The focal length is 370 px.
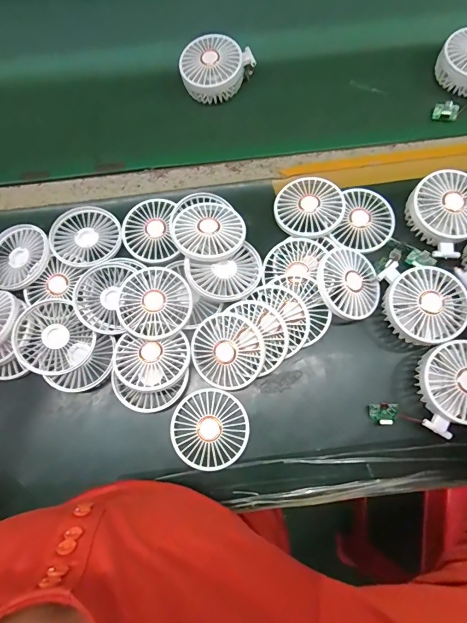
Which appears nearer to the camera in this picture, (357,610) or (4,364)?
(357,610)

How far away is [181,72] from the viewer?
512 millimetres

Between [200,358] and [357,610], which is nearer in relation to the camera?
[357,610]

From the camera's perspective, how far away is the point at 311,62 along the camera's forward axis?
0.544m

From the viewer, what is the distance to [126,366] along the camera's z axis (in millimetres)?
420

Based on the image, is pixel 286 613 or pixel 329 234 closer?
pixel 286 613

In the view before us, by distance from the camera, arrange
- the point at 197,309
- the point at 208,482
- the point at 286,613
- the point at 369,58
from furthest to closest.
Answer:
the point at 369,58 > the point at 197,309 > the point at 208,482 > the point at 286,613

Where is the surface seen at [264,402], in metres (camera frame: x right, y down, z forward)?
(0.037, 0.107, 0.434)

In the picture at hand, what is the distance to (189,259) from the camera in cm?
43.1

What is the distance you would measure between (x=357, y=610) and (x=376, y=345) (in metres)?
0.275

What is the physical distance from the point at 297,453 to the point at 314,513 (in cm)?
67.3

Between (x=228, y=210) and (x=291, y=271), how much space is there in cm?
10.8

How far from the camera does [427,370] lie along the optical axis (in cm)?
39.1

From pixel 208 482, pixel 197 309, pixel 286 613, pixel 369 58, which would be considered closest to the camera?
pixel 286 613

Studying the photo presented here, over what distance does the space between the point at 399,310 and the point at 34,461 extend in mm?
456

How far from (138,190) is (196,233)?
12.6 cm

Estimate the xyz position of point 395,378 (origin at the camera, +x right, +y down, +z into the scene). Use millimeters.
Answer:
(191, 78, 431)

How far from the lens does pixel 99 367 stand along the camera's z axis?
17.60 inches

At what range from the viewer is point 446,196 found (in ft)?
1.413

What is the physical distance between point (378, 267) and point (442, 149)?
0.634ft

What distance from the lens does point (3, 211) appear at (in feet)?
1.617

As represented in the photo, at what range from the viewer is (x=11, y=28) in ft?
2.019

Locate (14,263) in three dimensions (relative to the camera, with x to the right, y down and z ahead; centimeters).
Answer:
(-27.8, -6.1, 46.6)
